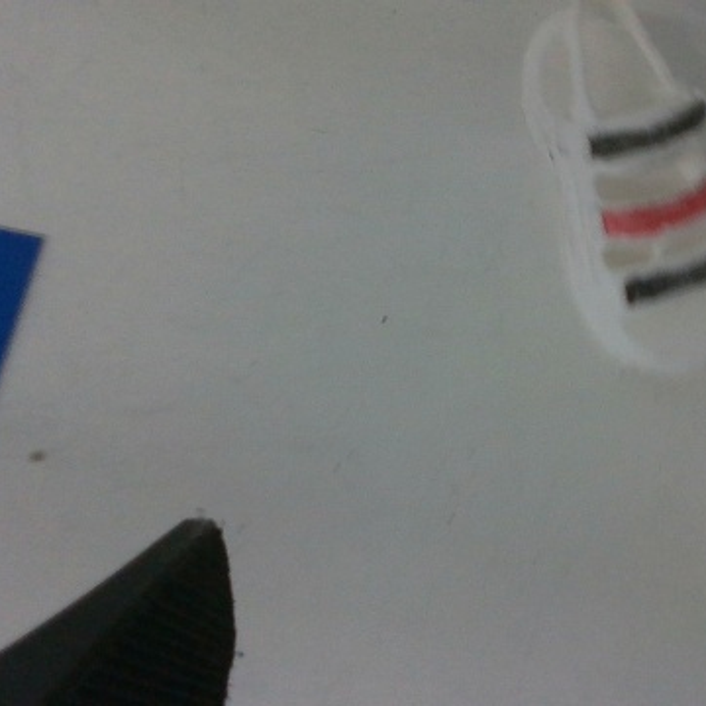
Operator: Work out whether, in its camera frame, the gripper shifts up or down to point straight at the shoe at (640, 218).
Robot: As shown by the wrist cam, the gripper reaches the shoe at (640, 218) in aim by moving up.
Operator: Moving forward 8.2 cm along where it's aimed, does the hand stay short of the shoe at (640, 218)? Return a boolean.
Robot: true
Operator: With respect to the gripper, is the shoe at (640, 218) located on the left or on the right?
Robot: From the hand's current position, the shoe at (640, 218) is to the right.
